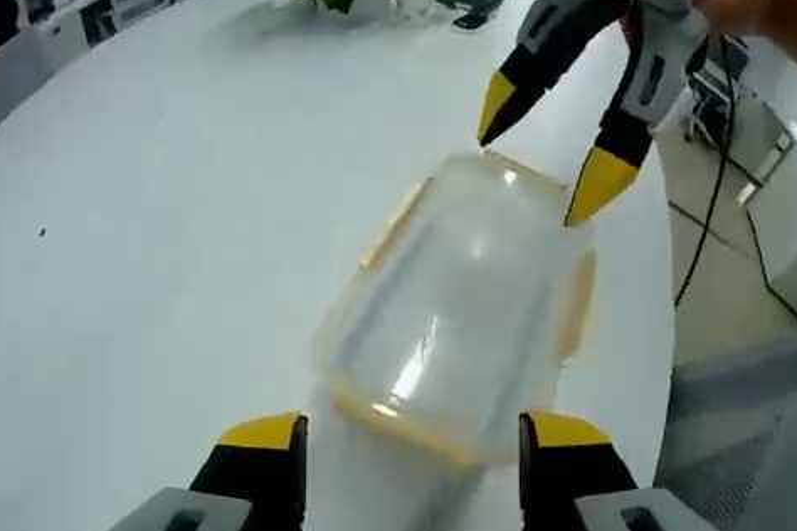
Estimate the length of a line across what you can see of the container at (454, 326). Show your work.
True size ≈ 16.4 cm
Edges: (364, 258), (571, 352)
Apparent size = √((571 - 364)² + (352 - 258)²) = 227 px
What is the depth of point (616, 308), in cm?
26.5
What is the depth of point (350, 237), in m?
0.26
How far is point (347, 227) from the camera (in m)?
0.27
